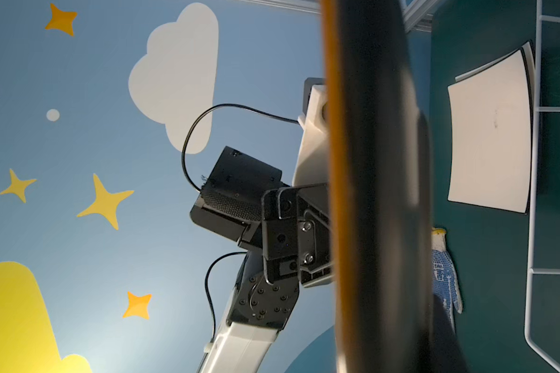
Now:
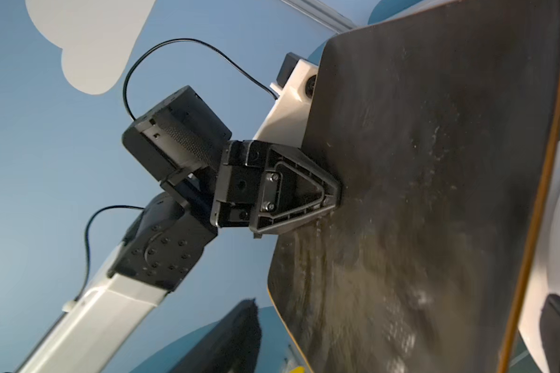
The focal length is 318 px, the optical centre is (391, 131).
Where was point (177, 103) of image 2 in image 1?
[217, 170]
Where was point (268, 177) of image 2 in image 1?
[302, 227]
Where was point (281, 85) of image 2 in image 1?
[304, 118]
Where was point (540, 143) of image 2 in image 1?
moved
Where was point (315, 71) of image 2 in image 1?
[325, 99]
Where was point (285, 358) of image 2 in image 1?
hidden
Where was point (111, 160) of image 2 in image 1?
hidden
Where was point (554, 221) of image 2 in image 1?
out of view
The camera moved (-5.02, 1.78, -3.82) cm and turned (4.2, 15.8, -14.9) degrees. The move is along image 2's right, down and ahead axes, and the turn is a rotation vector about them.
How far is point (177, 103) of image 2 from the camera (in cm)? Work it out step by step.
Match in image 1: (217, 170)
Lens distortion: small
Corrected for the turn = (217, 170) rotated by (-4.2, -15.8, 14.9) degrees = (68, 135)
Disparity in x = 68 - 177 = -109 px
Pixels from centre = 68 - 391 = -323 px
Depth = (focal length * move right - pixels from centre * move ahead) / disparity = (318 * (-5.02) - (-323) * (-3.82)) / (-109) = (-1596.36 - 1233.86) / (-109) = -2830.22 / (-109) = 26.0 cm
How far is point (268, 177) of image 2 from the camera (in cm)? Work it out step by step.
Match in image 1: (302, 227)
Lens distortion: small
Corrected for the turn = (302, 227) rotated by (-4.2, -15.8, 14.9) degrees = (163, 225)
Disparity in x = 163 - 268 = -105 px
Pixels from centre = 163 - 391 = -228 px
Depth = (focal length * move right - pixels from centre * move ahead) / disparity = (318 * (-5.02) - (-228) * (-3.82)) / (-105) = (-1596.36 - 870.96) / (-105) = -2467.32 / (-105) = 23.5 cm
